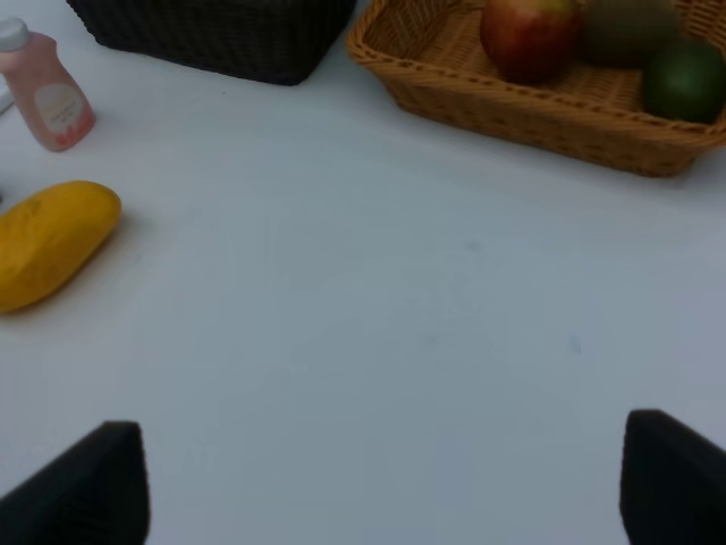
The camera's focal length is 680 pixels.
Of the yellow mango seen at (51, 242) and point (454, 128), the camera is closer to the yellow mango seen at (51, 242).
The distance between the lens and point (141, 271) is 492 mm.
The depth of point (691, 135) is 439 mm.
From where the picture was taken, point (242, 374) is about 431 mm away.
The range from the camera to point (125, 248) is 508 mm.
